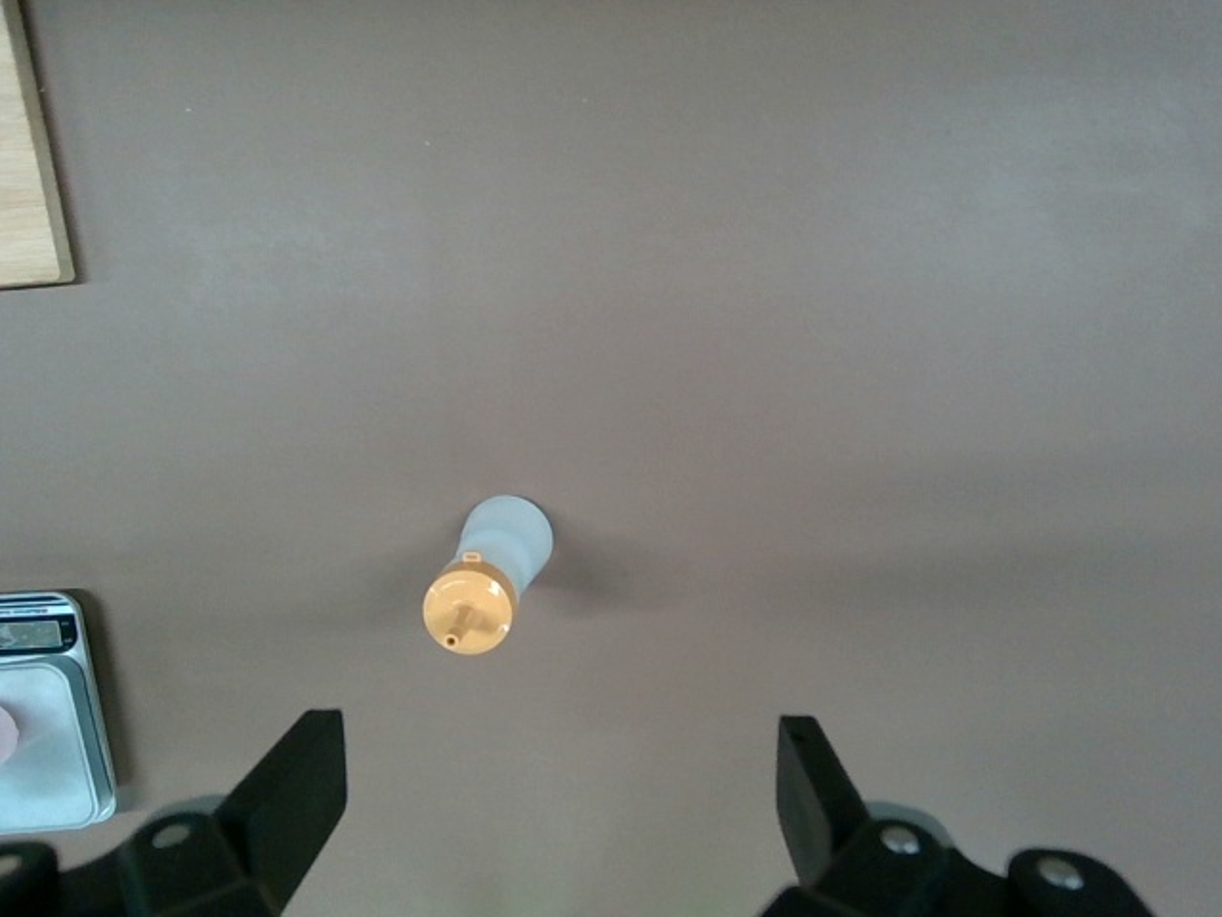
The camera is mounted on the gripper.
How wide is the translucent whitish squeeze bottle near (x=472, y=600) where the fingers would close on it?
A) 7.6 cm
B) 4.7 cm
B)

